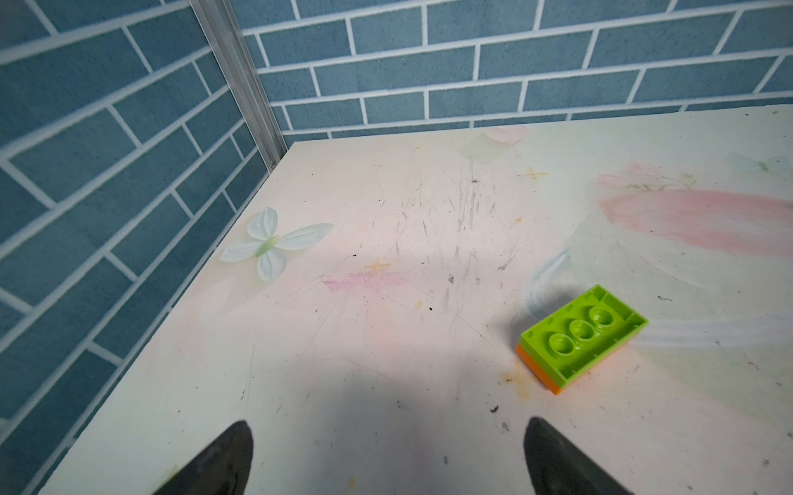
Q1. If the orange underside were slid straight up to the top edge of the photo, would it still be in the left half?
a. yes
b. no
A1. b. no

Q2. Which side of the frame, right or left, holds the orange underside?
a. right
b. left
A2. a. right

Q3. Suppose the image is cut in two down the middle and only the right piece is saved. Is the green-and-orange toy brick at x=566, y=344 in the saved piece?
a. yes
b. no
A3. a. yes

